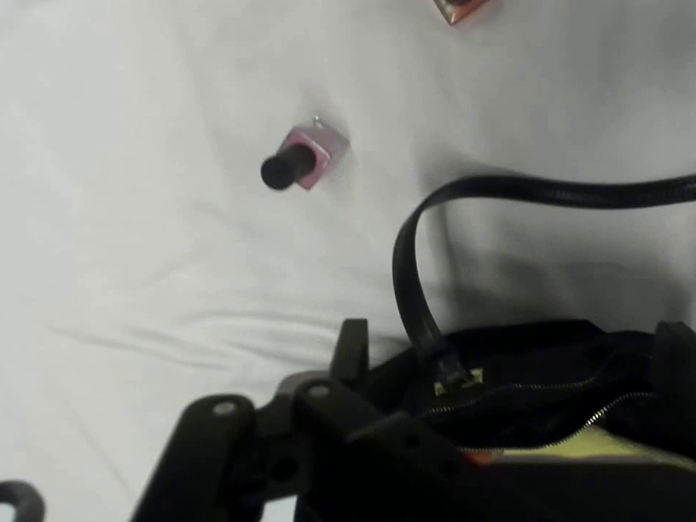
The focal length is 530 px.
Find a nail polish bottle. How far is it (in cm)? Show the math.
Pixel: (313, 147)
Edge pixels: (282, 141), (323, 176)
Apparent span = sqrt((323 - 282)^2 + (176 - 141)^2) = 54 px
True span ≈ 2.9 cm
Distance = focal length * true span / apparent span = 530 * 2.9 / 54 = 28.5 cm
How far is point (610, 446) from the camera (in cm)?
34.1
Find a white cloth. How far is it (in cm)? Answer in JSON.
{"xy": [156, 283], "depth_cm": 38.7}
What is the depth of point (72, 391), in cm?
43.6
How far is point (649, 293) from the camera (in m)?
0.342
